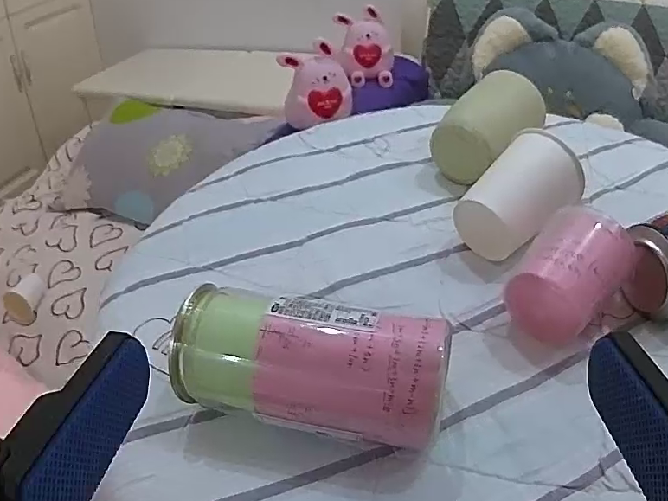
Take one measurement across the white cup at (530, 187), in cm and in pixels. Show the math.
Actual size ≈ 10.6 cm
Endpoints: (474, 252), (567, 147)
Apparent size = √((567 − 474)² + (252 − 147)²) = 140 px
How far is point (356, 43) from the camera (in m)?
1.06
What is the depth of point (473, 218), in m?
0.37
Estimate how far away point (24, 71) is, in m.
1.67
